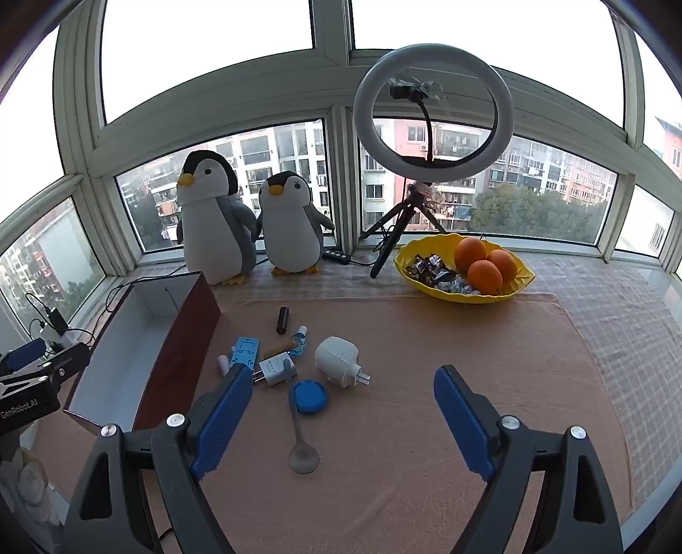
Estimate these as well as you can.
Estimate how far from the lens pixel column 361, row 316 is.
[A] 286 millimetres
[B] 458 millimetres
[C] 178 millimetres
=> B
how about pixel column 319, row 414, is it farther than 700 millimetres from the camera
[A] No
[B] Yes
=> A
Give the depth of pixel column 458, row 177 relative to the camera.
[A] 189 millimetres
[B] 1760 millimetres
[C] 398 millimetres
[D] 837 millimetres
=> C
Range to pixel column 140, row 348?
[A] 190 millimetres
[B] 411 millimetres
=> B
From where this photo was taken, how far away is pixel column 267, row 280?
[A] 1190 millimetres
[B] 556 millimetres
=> B
